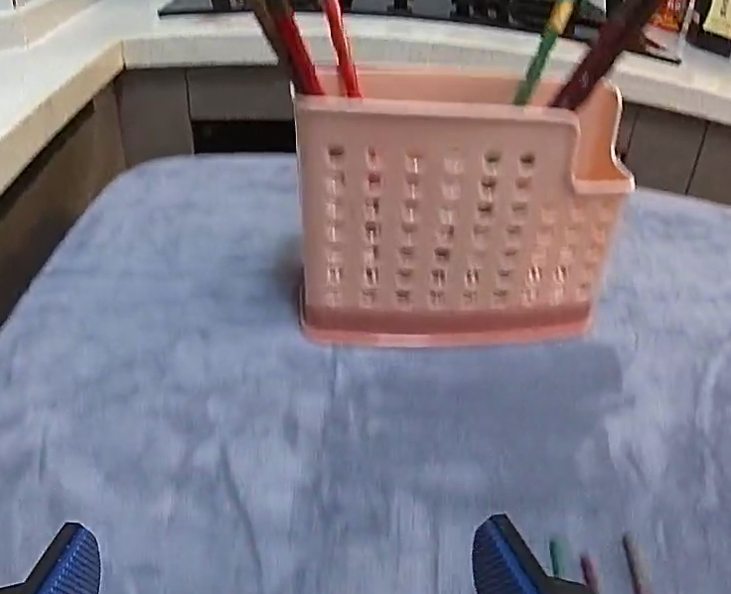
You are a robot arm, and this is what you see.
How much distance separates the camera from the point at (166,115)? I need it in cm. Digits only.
74.2
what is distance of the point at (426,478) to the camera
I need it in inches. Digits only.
11.1
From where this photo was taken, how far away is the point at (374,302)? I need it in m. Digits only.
0.338
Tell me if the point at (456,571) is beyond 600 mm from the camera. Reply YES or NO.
NO
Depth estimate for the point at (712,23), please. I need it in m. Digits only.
0.916
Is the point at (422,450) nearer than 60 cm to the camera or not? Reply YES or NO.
YES
